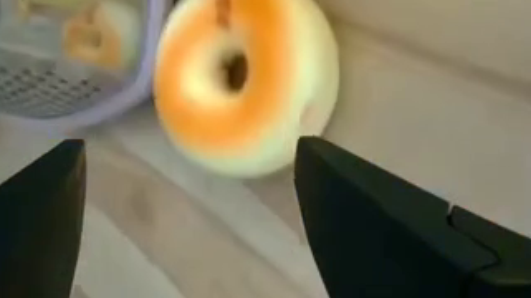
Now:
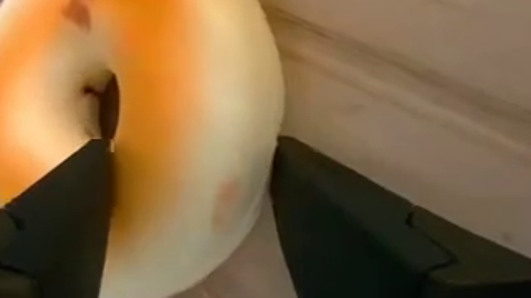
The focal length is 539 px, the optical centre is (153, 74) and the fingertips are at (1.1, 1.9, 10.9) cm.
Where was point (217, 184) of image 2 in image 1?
[308, 107]
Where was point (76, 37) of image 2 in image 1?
[221, 35]
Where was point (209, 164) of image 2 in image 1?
[298, 95]
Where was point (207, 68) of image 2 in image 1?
[300, 49]
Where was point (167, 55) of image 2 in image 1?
[277, 42]
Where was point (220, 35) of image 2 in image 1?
[306, 31]
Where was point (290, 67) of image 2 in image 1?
[343, 47]
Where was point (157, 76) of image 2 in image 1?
[273, 54]
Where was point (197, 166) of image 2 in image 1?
[297, 98]
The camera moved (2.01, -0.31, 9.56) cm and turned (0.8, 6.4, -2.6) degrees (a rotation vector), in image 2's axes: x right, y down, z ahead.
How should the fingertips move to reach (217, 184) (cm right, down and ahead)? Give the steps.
In image 1: (308, 107)
Lens distortion: small
Without the rotation = (308, 107) rotated by (-0.8, -6.4, 2.6) degrees = (243, 119)
Shift in y = 119 - 184 = -65 px
Pixels from centre = 119 - 74 = 45 px
Depth = (focal length * move down - pixels from centre * move ahead) / shift = (539 * (-0.31) - 45 * 9.56) / (-65) = (-167.09 - 430.2) / (-65) = -597.29 / (-65) = 9.2 cm
Right of the camera = (x - centre x) * depth / focal length = (217 - 153) * 9.2 / 539 = 1.1 cm
Down from the camera = (y - centre y) * depth / focal length = (184 - 74) * 9.2 / 539 = 1.9 cm
From the fingertips = (right, down, depth) - fingertips = (1.1, 1.9, 9.2) - (1.1, 1.9, 10.9) = (0.0, 0.0, -1.7) cm
Between the fingers? yes
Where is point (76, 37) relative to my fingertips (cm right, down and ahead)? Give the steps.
In image 1: (221, 35)
Lens distortion: small
Without the rotation = (221, 35) rotated by (-0.8, -6.4, 2.6) degrees = (162, 45)
Shift in x = 162 - 76 = 86 px
Pixels from centre = 162 - 153 = 9 px
Depth = (focal length * move right - pixels from centre * move ahead) / shift = (539 * 2.01 - 9 * 9.56) / 86 = (1083.39 - 86.04) / 86 = 997.35 / 86 = 11.6 cm
Right of the camera = (x - centre x) * depth / focal length = (76 - 153) * 11.6 / 539 = -1.7 cm
Down from the camera = (y - centre y) * depth / focal length = (37 - 74) * 11.6 / 539 = -0.8 cm
From the fingertips = (right, down, depth) - fingertips = (-1.7, -0.8, 11.6) - (1.1, 1.9, 10.9) = (-2.8, -2.7, 0.7) cm
Between the fingers? no
